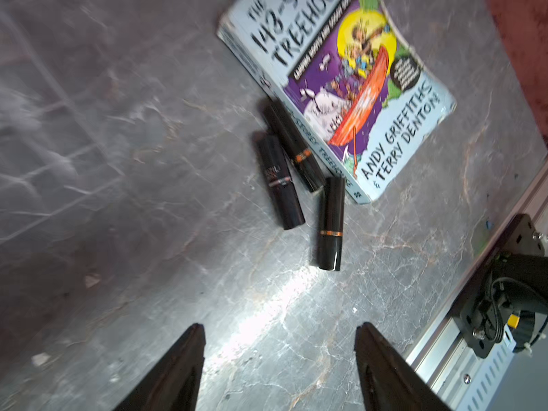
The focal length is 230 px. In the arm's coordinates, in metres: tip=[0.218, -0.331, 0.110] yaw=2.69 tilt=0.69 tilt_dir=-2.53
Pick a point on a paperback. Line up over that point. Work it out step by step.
Paperback: pixel (362, 88)
Spot straight below the gripper: (235, 285)
Gap right in the picture ≈ 0.110 m
Gap up in the picture ≈ 0.163 m
Picture right, in the arm's axes = (cos(yaw), sin(yaw)) = (cos(2.69), sin(2.69)) = (-0.900, 0.436)
Picture up, in the arm's axes = (-sin(yaw), cos(yaw)) = (-0.436, -0.900)
Move = gap right × picture right + gap up × picture up = 0.110 × (-0.900, 0.436) + 0.163 × (-0.436, -0.900) = (-0.170, -0.099) m
Target = tip + move = (0.218, -0.331) + (-0.170, -0.099) = (0.048, -0.430) m
Distance to move = √((-0.170)² + (-0.099)²) = 0.197 m
Lined up already (within 0.02 m)? 0.197 ≥ 0.02, so no
